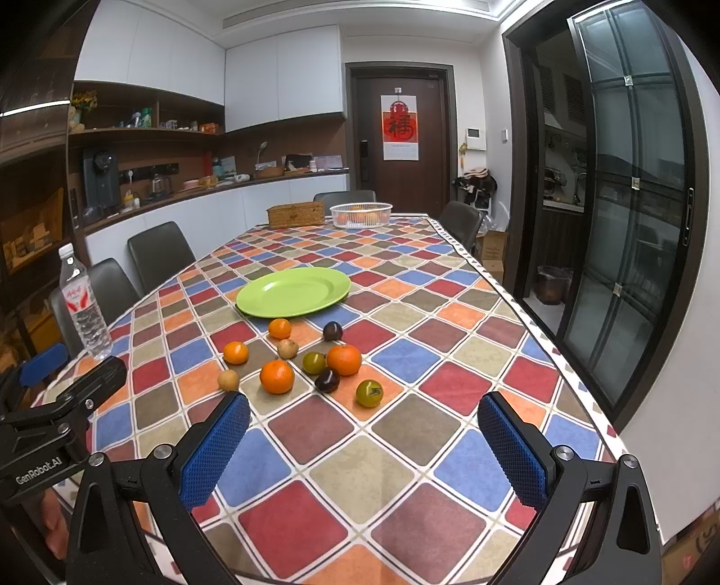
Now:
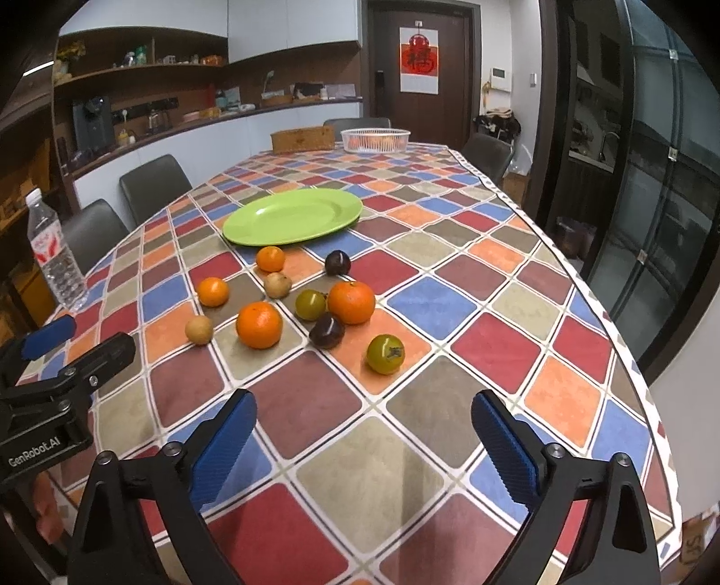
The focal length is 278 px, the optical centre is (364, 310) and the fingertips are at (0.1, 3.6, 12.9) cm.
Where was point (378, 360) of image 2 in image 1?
[364, 397]
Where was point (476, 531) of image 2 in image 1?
[441, 509]
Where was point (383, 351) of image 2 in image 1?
[367, 391]
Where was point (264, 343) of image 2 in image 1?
[281, 389]
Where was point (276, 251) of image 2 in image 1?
[284, 323]
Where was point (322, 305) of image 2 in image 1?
[323, 363]
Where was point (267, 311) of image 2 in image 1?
[284, 366]
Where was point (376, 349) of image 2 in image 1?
[362, 390]
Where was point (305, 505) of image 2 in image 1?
[316, 494]
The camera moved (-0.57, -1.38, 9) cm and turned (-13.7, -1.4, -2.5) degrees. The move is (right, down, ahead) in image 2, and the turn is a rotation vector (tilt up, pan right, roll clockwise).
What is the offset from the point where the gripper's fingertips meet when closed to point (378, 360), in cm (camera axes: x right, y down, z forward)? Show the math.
In image 1: (364, 397)
Lens distortion: too large to triangulate
Estimated depth ≈ 19.3 cm
Right of the camera = (x − centre x) × depth ÷ focal length = (378 − 364) × 19.3 ÷ 278 = 1.0 cm
Down from the camera = (y − centre y) × depth ÷ focal length = (360 − 310) × 19.3 ÷ 278 = 3.5 cm
Offset = (right, down, depth) − fingertips = (1.0, 3.5, 19.3) − (0.1, 3.6, 12.9) = (0.9, -0.1, 6.4) cm
If I closed now, would that point be between the fingertips? no
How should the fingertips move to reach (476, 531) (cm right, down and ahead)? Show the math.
In image 1: (441, 509)
Lens distortion: too large to triangulate
Estimated depth ≈ 11.4 cm
Right of the camera ≈ 6.6 cm
Down from the camera ≈ 12.9 cm
Offset = (right, down, depth) − fingertips = (6.6, 12.9, 11.4) − (0.1, 3.6, 12.9) = (6.5, 9.3, -1.5) cm
If I closed now, would that point be between the fingertips? no
